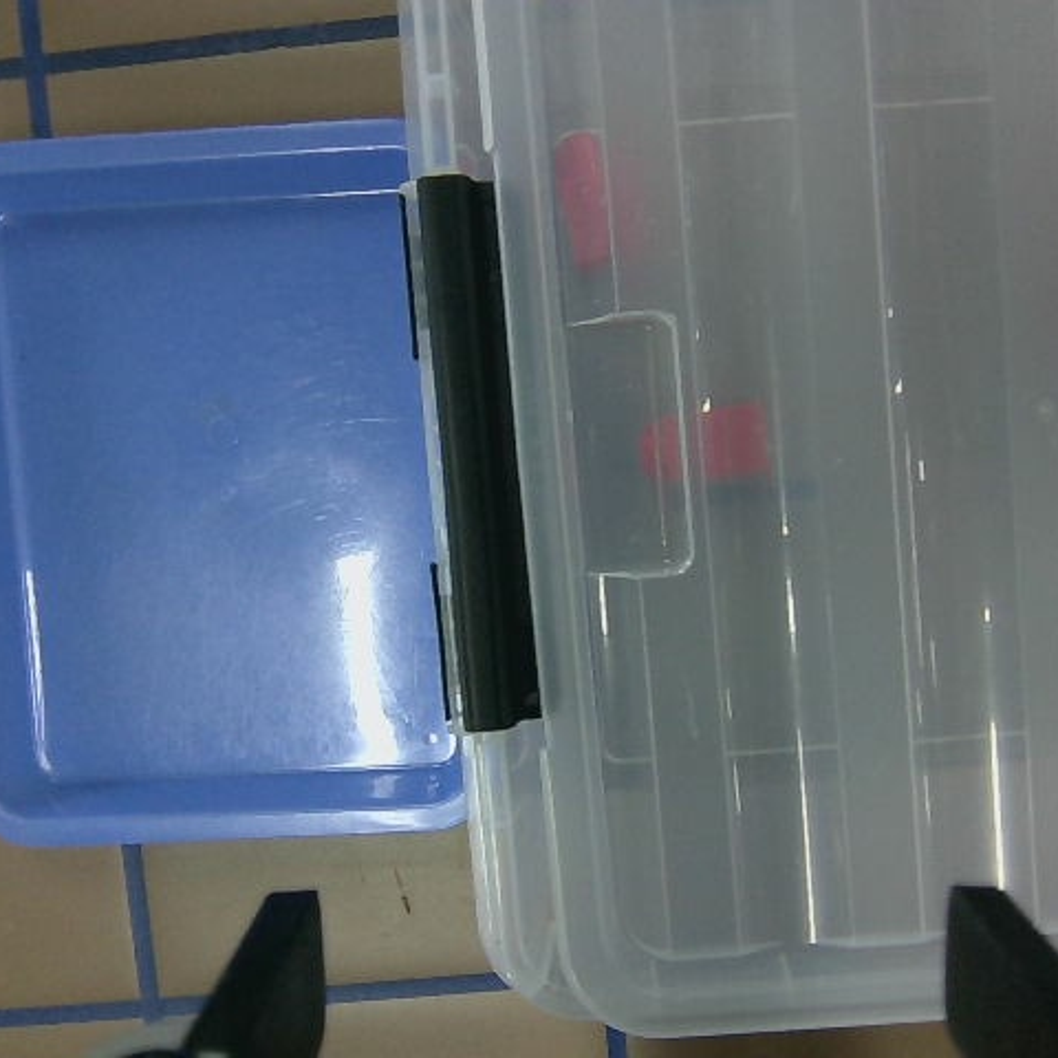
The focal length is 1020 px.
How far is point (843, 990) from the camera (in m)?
0.333
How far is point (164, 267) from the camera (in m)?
0.500
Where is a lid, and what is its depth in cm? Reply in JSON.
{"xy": [170, 373], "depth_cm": 50.3}
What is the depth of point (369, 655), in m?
0.510
